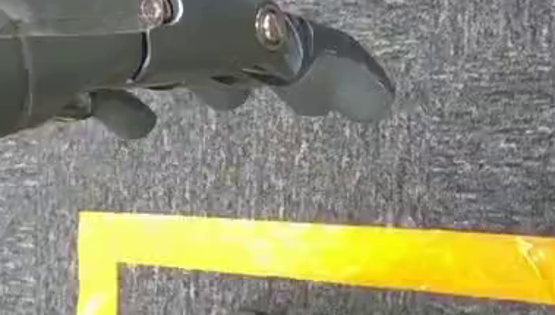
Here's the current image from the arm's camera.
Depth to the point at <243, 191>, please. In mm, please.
571 millimetres
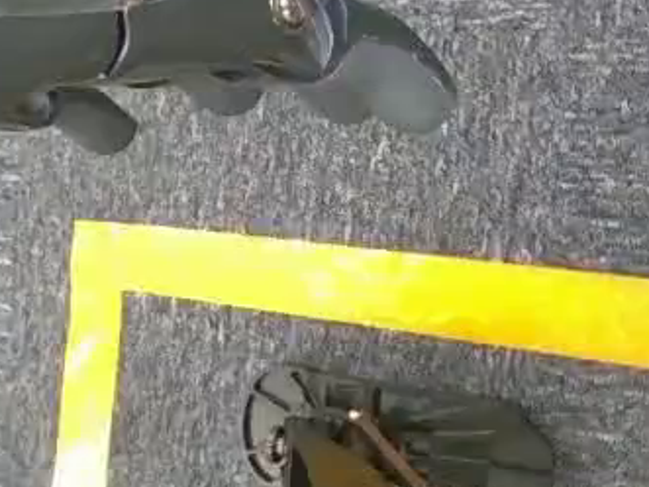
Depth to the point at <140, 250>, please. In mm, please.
613 millimetres
